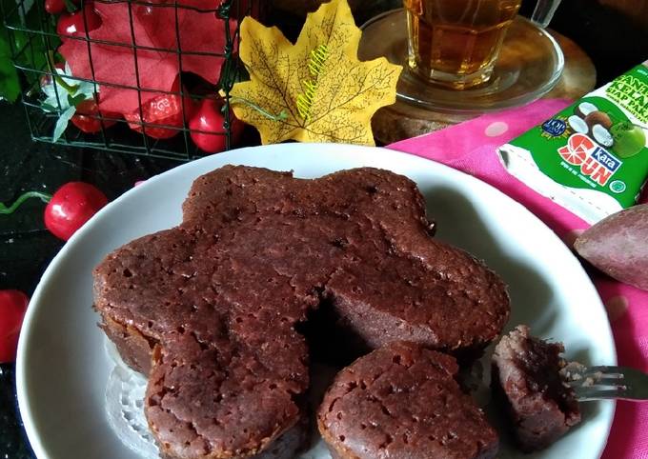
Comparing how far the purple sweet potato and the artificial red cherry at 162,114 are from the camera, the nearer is the purple sweet potato.
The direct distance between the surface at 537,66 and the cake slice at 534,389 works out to 27.7 cm.
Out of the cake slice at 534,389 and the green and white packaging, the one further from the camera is the green and white packaging.
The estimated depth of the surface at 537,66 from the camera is 69.6 cm.
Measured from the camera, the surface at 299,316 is 50.5 cm away.
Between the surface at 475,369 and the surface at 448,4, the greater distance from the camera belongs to the surface at 448,4.
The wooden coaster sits 65.4 cm from the camera.
